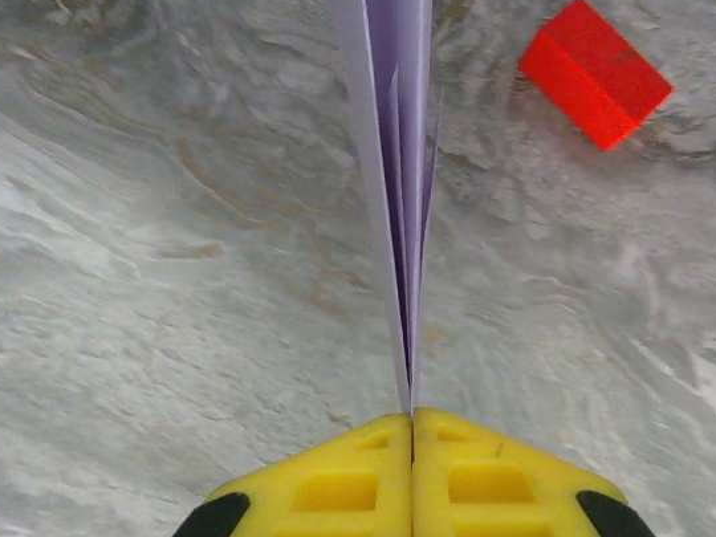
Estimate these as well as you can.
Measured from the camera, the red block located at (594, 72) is 22.2 centimetres away.
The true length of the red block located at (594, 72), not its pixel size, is 6.0 centimetres.
